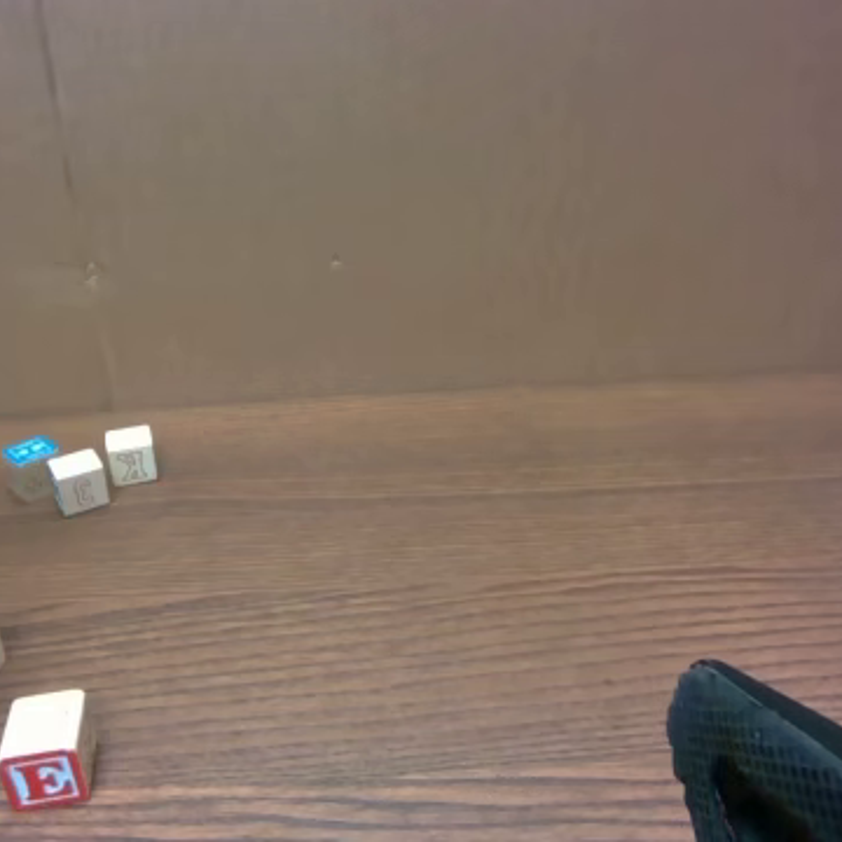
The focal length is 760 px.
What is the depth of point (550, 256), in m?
0.583
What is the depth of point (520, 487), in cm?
48.8
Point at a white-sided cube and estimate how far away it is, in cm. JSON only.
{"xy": [47, 747], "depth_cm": 28.6}
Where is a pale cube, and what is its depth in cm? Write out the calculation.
Pixel: (78, 480)
Opposite edges: (72, 455), (86, 512)
Apparent size = sqrt((86 - 72)^2 + (512 - 455)^2) = 59 px
Real size ≈ 3.8 cm
Distance = focal length * real size / apparent size = 760 * 3.8 / 59 = 48.9 cm
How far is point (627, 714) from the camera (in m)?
0.320
